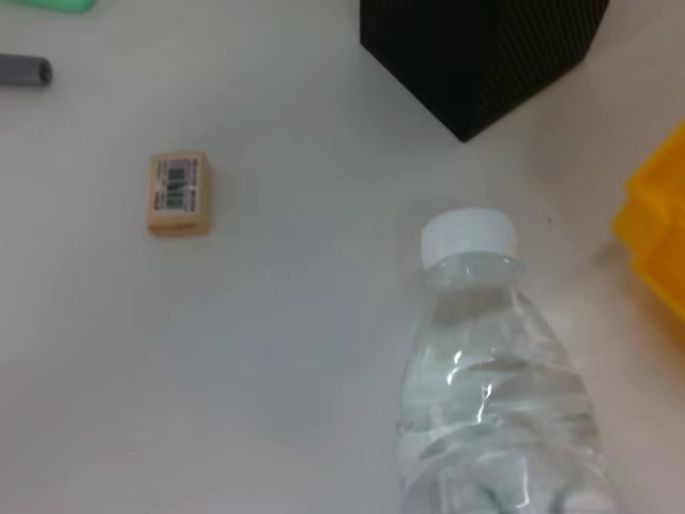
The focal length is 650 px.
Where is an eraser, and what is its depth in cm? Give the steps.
Position in the image: (177, 192)
Opposite edges: (178, 153), (178, 236)
Apparent size = 236 − 153 = 83 px
True size ≈ 3.3 cm
Distance = focal length × true size / apparent size = 650 × 3.3 / 83 = 25.8 cm
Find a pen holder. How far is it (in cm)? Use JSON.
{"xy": [482, 48], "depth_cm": 22.6}
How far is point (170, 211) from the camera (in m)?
0.25
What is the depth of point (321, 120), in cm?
27.8
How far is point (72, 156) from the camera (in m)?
0.28
